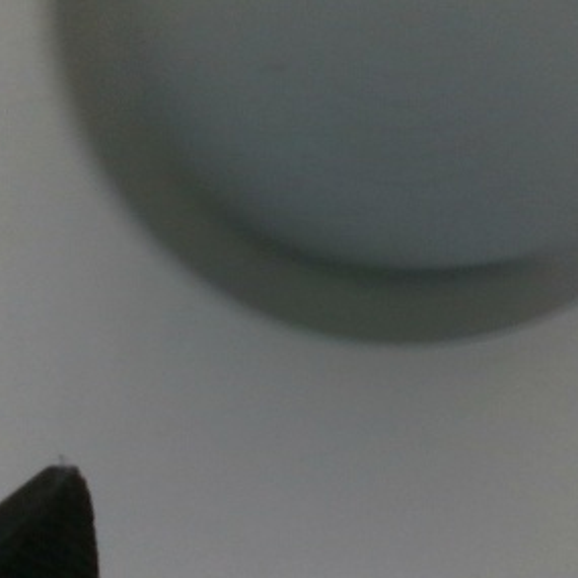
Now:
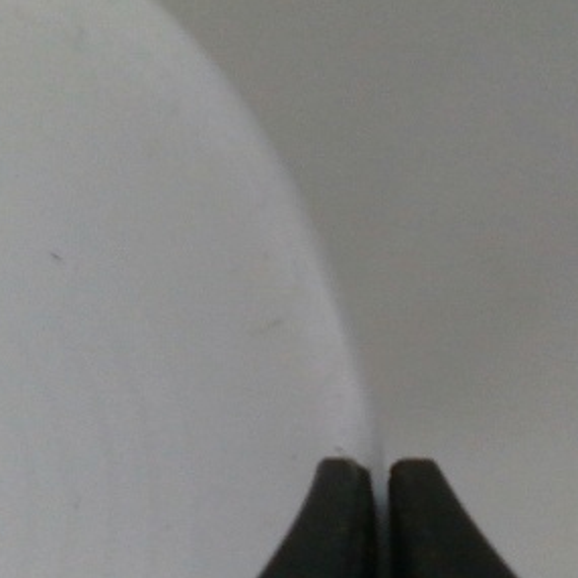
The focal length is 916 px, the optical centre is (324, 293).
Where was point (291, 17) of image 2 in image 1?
out of view
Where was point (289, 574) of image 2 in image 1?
on the gripper
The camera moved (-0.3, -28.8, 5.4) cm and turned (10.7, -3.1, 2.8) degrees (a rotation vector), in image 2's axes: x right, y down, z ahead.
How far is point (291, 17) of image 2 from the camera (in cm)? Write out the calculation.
In image 1: out of view, so can't triangulate
Depth by eye ≈ 24.5 cm
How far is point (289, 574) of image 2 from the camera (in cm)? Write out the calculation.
In image 1: it moves with the camera, so can't triangulate
Depth by eye ≈ 8.8 cm
